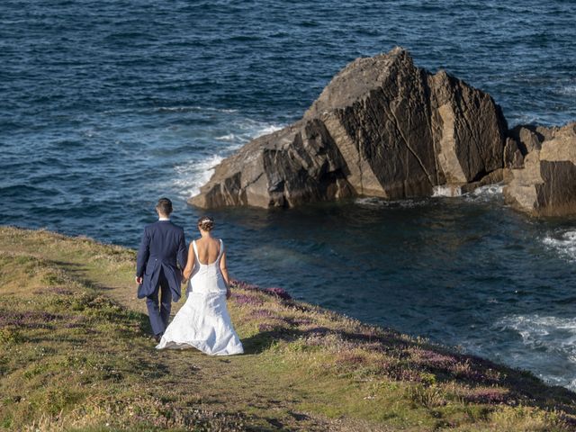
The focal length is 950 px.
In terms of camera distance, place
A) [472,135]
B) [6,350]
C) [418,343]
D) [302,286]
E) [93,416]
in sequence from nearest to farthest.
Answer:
1. [93,416]
2. [6,350]
3. [418,343]
4. [302,286]
5. [472,135]

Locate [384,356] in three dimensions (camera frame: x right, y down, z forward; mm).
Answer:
(2328, 3389, 22938)

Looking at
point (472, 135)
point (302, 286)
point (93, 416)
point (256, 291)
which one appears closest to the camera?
point (93, 416)

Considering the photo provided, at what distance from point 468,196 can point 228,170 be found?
1630cm

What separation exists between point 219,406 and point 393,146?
46.2 m

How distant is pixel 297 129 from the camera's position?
210ft

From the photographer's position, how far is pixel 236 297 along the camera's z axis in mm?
32375

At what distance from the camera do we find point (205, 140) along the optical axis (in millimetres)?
77500

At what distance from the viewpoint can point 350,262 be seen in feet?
176

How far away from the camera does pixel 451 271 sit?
5150 cm

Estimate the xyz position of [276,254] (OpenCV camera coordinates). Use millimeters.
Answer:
(-654, 2224, 55438)

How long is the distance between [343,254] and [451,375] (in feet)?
104

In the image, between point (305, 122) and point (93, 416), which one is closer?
point (93, 416)

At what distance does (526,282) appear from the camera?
49.4 meters

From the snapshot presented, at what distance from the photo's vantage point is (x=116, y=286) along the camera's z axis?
34219 mm

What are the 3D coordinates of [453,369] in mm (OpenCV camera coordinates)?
(4130, 3838, 23844)

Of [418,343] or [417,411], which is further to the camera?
[418,343]

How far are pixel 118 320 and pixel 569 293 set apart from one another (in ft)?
90.9

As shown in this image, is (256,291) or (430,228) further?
(430,228)

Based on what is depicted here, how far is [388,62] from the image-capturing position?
6556 centimetres

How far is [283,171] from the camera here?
206 ft

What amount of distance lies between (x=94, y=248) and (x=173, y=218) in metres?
20.3

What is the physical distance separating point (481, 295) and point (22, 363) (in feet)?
101
